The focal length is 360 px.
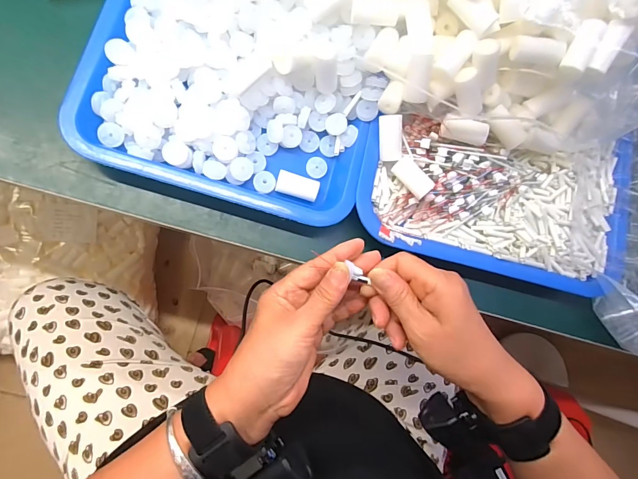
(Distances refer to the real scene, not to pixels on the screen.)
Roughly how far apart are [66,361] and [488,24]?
23.63 inches

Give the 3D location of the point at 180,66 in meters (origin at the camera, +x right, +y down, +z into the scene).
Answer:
(-0.128, -0.159, 0.329)

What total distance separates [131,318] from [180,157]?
33.6 cm

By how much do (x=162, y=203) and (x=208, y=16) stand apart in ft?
0.59

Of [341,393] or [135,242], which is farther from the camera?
[135,242]

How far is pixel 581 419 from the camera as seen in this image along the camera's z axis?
2.146 feet

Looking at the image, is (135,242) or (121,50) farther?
(135,242)

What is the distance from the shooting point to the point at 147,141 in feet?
1.01

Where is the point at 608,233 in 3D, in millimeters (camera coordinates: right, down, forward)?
(308, -6, 392)

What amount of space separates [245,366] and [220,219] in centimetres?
14.7

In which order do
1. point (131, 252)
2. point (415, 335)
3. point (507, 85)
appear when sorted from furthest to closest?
point (131, 252) → point (507, 85) → point (415, 335)

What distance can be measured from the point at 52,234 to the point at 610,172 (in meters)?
0.95

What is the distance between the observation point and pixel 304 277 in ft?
0.94

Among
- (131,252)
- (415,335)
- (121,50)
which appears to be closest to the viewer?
(415,335)

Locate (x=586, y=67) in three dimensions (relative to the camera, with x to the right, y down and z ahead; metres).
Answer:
(0.226, -0.145, 0.313)

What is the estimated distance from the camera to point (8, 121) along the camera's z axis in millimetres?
319

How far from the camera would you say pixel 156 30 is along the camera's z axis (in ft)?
1.08

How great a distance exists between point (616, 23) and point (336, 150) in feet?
0.83

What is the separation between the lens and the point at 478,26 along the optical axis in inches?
11.97

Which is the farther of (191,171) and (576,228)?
(576,228)

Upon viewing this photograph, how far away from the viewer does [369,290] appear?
11.71 inches

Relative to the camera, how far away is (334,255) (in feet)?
0.95

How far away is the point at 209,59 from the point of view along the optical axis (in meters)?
0.33
